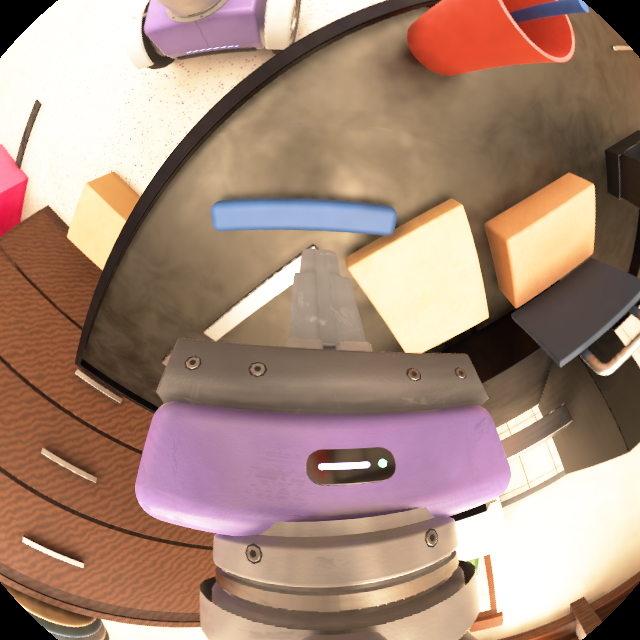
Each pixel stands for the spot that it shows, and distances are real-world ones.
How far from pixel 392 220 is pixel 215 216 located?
0.548 ft

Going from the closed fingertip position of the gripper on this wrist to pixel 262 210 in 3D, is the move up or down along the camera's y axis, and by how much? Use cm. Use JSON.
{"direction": "up", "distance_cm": 6.8}

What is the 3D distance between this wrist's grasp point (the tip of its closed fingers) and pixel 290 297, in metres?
0.154

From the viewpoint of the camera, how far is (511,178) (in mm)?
195

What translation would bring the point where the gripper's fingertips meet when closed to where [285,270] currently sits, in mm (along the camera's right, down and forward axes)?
(-36, -23, 116)

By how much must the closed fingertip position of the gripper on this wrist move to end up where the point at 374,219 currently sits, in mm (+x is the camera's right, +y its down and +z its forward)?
(53, -63, 66)

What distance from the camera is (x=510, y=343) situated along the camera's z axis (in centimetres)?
30.9

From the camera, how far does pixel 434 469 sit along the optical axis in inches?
1.78

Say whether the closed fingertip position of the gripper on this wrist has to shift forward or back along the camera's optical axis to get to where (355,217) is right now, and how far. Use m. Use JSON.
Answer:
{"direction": "forward", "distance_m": 0.065}

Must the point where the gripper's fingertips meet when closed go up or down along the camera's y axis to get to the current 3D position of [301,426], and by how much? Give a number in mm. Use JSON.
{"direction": "down", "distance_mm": 54}

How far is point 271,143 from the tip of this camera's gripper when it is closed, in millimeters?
137

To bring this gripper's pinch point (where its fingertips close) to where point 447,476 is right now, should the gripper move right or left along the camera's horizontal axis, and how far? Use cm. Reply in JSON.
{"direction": "right", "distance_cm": 3.1}

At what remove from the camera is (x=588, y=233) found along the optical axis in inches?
7.07

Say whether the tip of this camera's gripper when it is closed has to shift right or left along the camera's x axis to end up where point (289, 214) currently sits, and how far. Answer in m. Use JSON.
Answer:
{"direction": "left", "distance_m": 0.026}

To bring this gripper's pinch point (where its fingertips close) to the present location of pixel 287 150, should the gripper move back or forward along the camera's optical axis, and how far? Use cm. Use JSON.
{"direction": "forward", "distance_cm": 3.7}

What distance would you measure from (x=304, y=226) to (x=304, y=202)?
0.023 metres

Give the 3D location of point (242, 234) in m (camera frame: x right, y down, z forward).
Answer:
(-0.081, -0.089, 0.242)

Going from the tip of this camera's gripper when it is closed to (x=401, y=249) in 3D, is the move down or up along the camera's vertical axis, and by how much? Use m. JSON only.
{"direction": "up", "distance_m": 0.040}

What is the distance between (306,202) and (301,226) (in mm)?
23

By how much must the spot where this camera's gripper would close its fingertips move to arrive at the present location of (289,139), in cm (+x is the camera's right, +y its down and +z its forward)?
(-2.5, -13.0, 3.0)
